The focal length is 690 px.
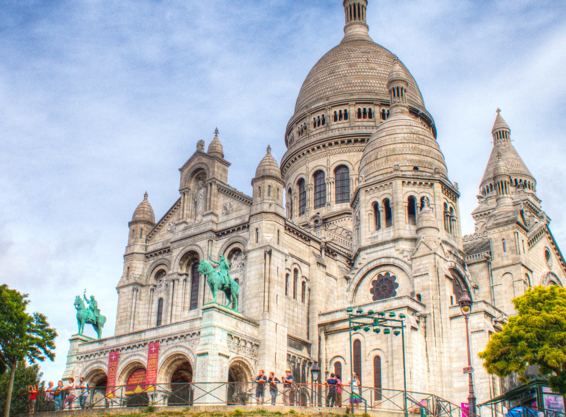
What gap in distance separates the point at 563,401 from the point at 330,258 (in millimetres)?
17982

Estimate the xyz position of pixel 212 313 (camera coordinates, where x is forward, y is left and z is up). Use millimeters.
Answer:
(37525, 3787, -5639)

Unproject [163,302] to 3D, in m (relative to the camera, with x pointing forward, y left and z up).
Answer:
(47.66, 8.12, -6.39)

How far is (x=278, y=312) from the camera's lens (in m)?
41.9

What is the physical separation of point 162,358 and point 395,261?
1720 centimetres

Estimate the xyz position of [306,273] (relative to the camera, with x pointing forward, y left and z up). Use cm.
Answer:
(4630, -159, -429)

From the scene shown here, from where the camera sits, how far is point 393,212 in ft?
161

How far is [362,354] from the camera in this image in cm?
4248

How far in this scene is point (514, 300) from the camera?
1482 inches

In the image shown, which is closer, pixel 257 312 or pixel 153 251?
pixel 257 312

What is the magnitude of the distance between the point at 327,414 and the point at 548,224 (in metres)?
34.6

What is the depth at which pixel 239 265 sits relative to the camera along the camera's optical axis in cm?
4449

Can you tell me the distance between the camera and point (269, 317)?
134 feet

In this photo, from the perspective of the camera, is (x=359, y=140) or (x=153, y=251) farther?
(x=359, y=140)

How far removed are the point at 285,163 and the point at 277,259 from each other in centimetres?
2653

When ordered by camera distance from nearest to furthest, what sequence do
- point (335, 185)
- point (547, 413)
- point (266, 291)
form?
1. point (547, 413)
2. point (266, 291)
3. point (335, 185)

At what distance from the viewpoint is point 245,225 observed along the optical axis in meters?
44.6

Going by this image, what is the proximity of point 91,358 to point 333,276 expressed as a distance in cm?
1691

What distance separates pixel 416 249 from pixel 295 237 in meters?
8.06

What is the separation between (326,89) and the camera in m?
68.3

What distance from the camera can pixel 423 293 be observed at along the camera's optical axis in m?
44.4

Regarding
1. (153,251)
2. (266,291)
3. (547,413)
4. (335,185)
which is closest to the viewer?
(547,413)
